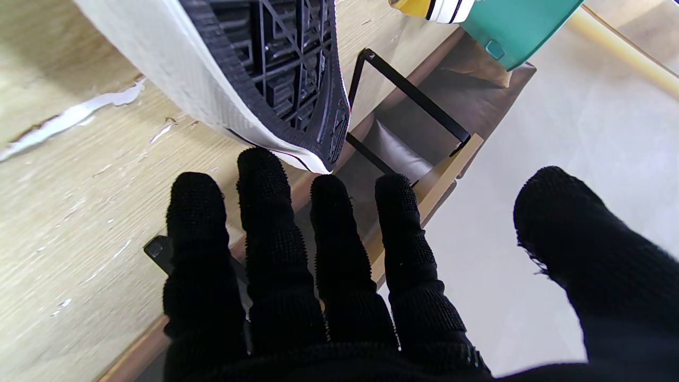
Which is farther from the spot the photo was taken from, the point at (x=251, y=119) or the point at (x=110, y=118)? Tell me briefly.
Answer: It's the point at (x=110, y=118).
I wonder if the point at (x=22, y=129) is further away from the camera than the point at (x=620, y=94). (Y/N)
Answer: N
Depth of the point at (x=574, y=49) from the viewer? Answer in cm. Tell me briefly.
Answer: The depth is 72.3 cm.
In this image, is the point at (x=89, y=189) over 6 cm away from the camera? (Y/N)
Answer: Y
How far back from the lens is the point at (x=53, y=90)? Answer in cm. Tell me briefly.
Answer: Close to 10.4 cm.
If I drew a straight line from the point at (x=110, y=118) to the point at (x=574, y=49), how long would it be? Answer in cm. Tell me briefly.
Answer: Best guess: 95.8 cm.
